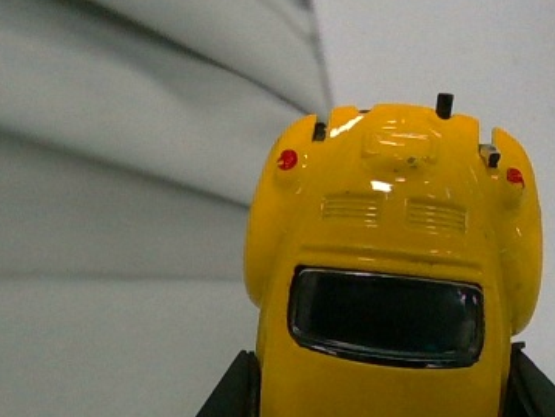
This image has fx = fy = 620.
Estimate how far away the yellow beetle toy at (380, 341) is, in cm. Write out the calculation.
Real size ≈ 3.5 cm
Edges: (258, 341), (509, 341)
Apparent size = 509 - 258 = 251 px
Distance = focal length × real size / apparent size = 620 × 3.5 / 251 = 8.6 cm
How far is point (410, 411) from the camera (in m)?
0.082
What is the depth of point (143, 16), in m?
0.255
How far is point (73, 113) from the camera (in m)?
0.202
